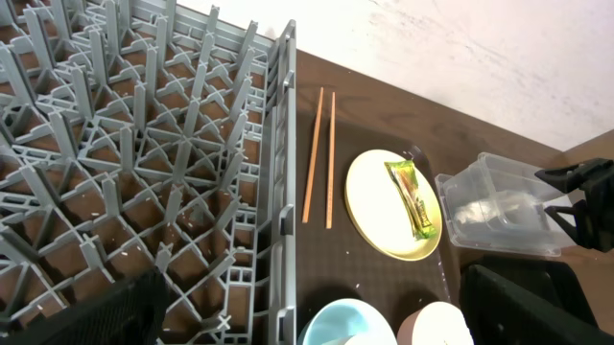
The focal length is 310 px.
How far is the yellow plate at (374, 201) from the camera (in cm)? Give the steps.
True span: about 18.2 cm
Opposite edges: (359, 156), (426, 256)
Span in the image = sqrt((426 - 359)^2 + (256 - 156)^2) = 120 px
Depth = focal length * true span / span in the image = 310 * 18.2 / 120 = 47.0 cm
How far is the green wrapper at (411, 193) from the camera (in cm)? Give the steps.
True span: about 13.1 cm
Opposite edges: (398, 161), (428, 237)
Span in the image = sqrt((428 - 398)^2 + (237 - 161)^2) = 82 px
Depth = focal length * true span / span in the image = 310 * 13.1 / 82 = 49.5 cm
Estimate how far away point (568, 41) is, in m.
0.594
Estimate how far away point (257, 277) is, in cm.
35.0
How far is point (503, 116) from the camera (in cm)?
77.1
